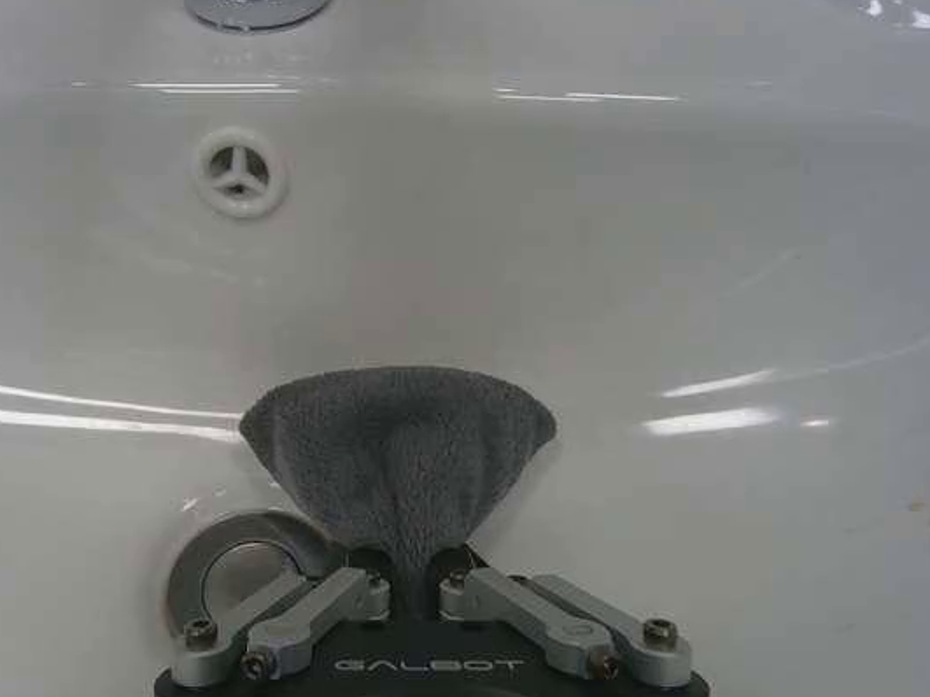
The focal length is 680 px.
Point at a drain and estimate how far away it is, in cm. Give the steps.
Pixel: (237, 167)
Edges: (224, 128), (253, 217)
Apparent span = sqrt((253 - 224)^2 + (217 - 128)^2) = 94 px
True span ≈ 2.7 cm
Distance = focal length * true span / apparent span = 680 * 2.7 / 94 = 19.5 cm
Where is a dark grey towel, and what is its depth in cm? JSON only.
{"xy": [398, 459], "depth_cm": 18.2}
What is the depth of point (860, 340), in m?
0.224
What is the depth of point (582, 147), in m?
0.194
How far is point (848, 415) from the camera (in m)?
0.231
